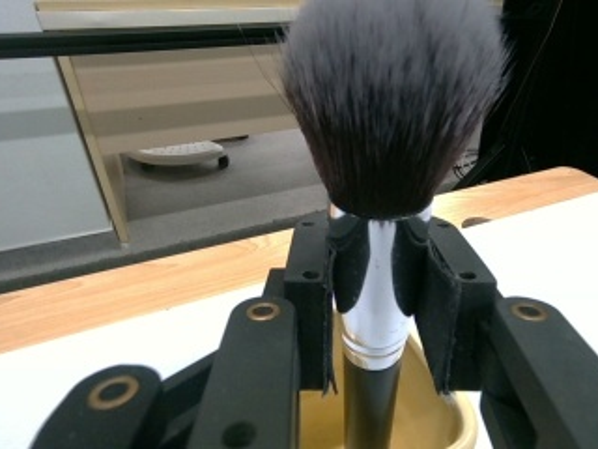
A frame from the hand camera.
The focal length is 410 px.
The makeup brush at (387, 103) or the spot at (264, 158): which one is farther away from the camera? Reply in plain English.
=> The more distant is the spot at (264, 158).
The spot at (516, 201) or the cup at (421, 414): which one is farther away from the camera? Reply in plain English.
=> The more distant is the spot at (516, 201).
The spot at (165, 412) or the spot at (21, 229): which one is farther away from the camera? Reply in plain English.
=> The more distant is the spot at (21, 229).
